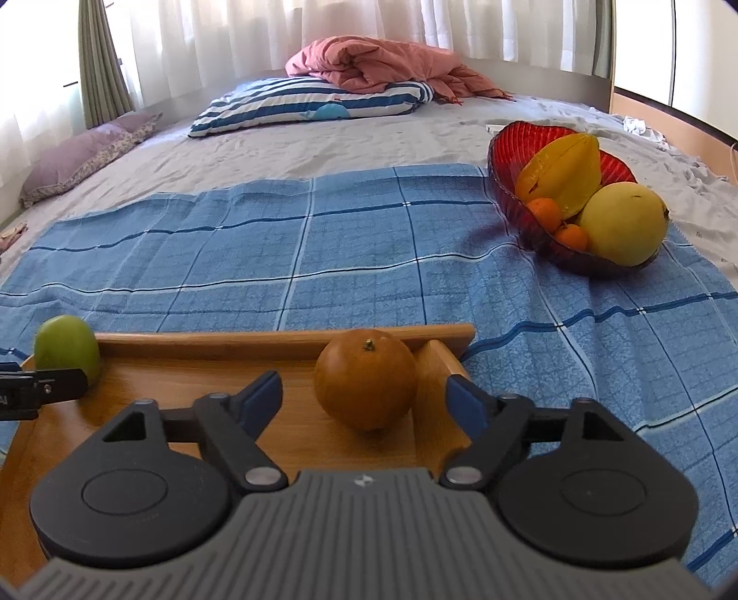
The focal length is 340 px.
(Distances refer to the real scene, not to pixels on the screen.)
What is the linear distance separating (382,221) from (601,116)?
1146 mm

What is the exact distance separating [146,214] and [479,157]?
52.9 centimetres

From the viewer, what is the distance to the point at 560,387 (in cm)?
18.2

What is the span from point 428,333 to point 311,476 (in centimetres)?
15.8

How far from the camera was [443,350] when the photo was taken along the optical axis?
0.634 ft

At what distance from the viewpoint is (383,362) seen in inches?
6.23

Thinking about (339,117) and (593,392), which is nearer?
(593,392)

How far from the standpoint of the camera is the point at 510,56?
1.105m

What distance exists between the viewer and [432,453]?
156 millimetres

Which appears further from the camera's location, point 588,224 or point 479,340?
point 588,224

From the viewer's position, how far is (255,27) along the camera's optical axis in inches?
41.77

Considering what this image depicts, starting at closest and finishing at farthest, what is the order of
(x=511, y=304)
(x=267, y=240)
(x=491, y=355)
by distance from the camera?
(x=491, y=355)
(x=511, y=304)
(x=267, y=240)

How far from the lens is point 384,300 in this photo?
26.6 centimetres

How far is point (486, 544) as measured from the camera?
0.039 m

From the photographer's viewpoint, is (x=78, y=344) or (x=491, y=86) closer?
(x=78, y=344)

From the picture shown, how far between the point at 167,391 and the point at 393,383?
15.3cm

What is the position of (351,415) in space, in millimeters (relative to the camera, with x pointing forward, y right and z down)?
(159, -6, 58)

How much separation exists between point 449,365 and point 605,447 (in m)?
0.124

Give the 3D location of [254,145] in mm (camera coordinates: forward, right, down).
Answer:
(693, -245, -333)

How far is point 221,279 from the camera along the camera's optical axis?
29.7 cm

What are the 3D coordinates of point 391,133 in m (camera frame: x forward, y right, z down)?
(0.666, 0.056, -0.337)

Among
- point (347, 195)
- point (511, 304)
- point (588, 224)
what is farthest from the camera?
point (347, 195)

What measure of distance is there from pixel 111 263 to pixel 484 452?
0.434 metres
